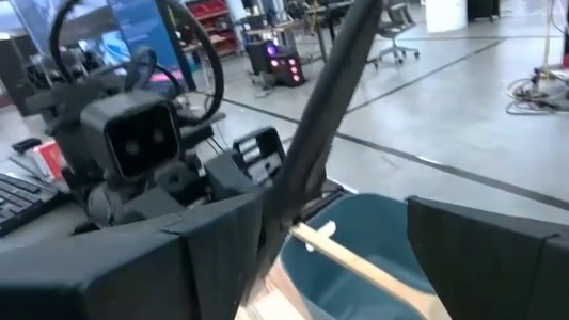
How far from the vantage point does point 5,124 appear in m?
4.729

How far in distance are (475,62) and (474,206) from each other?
3.023 meters

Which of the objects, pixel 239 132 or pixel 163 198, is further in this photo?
pixel 239 132

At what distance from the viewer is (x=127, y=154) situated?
0.739 feet

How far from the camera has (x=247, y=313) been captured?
0.536 meters

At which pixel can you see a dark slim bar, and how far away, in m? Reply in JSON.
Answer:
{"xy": [327, 96], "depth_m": 0.112}

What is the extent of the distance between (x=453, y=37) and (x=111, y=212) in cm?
610.7

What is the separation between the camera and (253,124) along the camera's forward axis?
4.004 meters

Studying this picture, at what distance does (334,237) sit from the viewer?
52.7cm

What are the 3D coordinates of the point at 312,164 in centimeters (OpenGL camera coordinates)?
(1.1, -0.2, -13.5)

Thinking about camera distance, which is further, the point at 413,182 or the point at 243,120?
the point at 243,120

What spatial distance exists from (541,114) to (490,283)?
128.45 inches

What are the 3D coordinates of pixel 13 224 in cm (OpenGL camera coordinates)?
(-62.8, -14.9, -84.4)

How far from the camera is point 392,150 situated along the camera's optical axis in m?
2.720

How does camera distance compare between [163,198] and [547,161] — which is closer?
[163,198]

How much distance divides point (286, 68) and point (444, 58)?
7.246 feet

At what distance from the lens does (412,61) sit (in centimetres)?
478.6

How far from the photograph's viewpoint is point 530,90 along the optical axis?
297.0 cm
